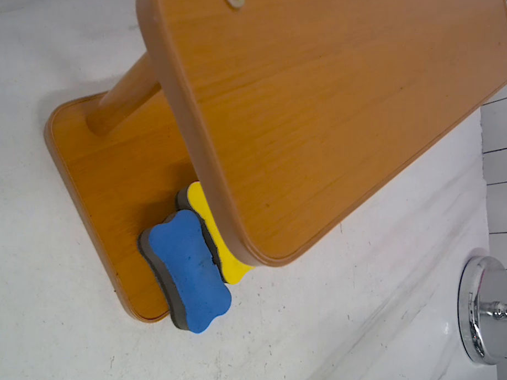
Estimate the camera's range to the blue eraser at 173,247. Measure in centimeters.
23.0 centimeters.

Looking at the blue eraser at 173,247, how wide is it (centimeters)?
3.7 centimeters.

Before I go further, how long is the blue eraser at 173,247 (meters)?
0.068 meters.

